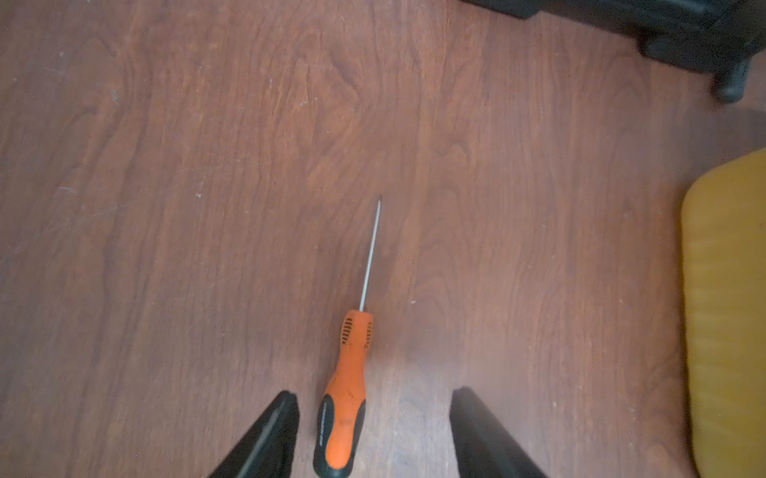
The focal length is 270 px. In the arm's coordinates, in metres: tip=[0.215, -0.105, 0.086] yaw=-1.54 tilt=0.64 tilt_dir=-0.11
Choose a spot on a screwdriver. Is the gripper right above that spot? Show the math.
Screwdriver: pixel (341, 407)
Where the gripper would land: (366, 356)
Gap right in the image ≈ -0.014 m
Gap up in the image ≈ -0.023 m
Image right, in the arm's axes = (cos(yaw), sin(yaw)) = (cos(-1.54), sin(-1.54)) = (0.031, -1.000)
Image up, in the arm's axes = (-sin(yaw), cos(yaw)) = (1.000, 0.031)
Move = gap right × image right + gap up × image up = -0.014 × (0.031, -1.000) + (-0.023) × (1.000, 0.031) = (-0.023, 0.013) m
New position = tip + move = (0.215, -0.105) + (-0.023, 0.013) = (0.192, -0.092) m
Length of the move = √((-0.023)² + 0.013²) = 0.026 m
Lined up (within 0.02 m)? 0.026 ≥ 0.02, so no
